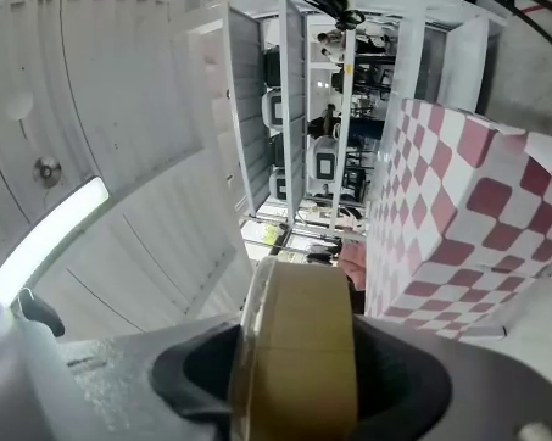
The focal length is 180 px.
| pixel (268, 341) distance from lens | 8 cm |
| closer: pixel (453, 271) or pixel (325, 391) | Pixel (325, 391) |
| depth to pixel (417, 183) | 29 cm |
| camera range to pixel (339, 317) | 9 cm |
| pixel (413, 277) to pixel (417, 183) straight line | 18 cm |
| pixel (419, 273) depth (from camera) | 24 cm |
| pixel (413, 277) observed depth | 25 cm |
